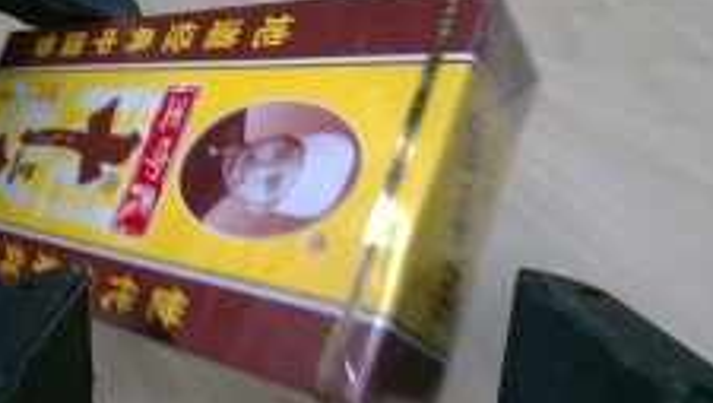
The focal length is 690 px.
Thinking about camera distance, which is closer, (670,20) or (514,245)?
(514,245)

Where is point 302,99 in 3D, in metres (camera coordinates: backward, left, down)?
(-0.106, 0.008, -0.015)

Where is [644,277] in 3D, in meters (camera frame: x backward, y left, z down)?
(-0.188, -0.071, 0.020)

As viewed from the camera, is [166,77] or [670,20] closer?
[166,77]

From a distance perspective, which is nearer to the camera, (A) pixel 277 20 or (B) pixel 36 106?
(A) pixel 277 20

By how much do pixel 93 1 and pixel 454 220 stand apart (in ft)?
0.296

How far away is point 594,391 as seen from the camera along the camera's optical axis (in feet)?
0.280

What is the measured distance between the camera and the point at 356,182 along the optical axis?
9.6cm

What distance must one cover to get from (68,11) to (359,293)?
0.307 ft

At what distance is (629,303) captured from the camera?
0.184 metres

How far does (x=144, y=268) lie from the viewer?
9.8 cm

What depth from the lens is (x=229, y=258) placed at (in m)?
0.100

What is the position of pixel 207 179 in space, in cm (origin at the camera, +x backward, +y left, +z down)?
(-10.8, 2.4, -0.4)

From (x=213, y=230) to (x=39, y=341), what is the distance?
3.8 centimetres

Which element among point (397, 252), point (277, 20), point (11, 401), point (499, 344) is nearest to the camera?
point (11, 401)

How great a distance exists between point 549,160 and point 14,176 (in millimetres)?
150

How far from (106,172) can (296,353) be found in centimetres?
5.4

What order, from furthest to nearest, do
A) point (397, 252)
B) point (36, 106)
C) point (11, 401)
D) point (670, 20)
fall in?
point (670, 20)
point (36, 106)
point (397, 252)
point (11, 401)

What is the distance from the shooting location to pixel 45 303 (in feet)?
0.253

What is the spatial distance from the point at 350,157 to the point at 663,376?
0.151ft

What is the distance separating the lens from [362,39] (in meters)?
0.105

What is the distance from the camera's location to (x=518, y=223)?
0.203 metres

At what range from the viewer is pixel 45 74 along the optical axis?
13.8 cm
